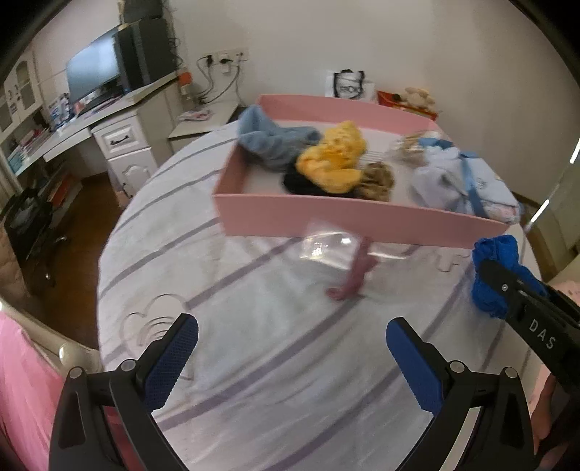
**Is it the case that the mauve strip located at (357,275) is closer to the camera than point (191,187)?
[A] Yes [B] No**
[A]

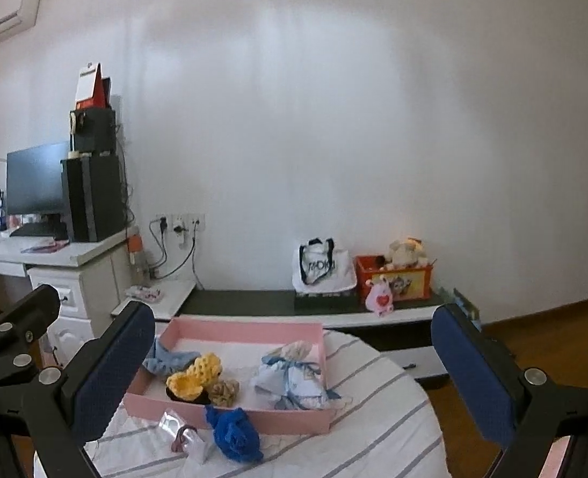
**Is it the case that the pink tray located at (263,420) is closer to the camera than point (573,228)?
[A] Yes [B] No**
[A]

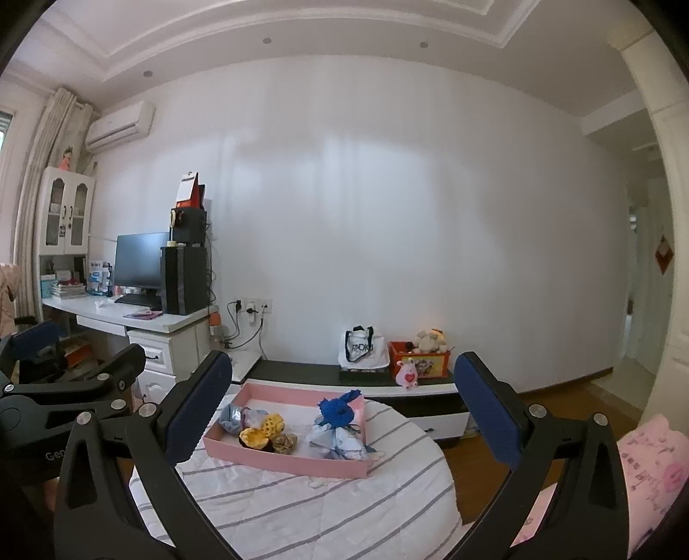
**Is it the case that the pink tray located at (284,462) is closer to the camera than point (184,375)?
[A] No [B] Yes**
[B]

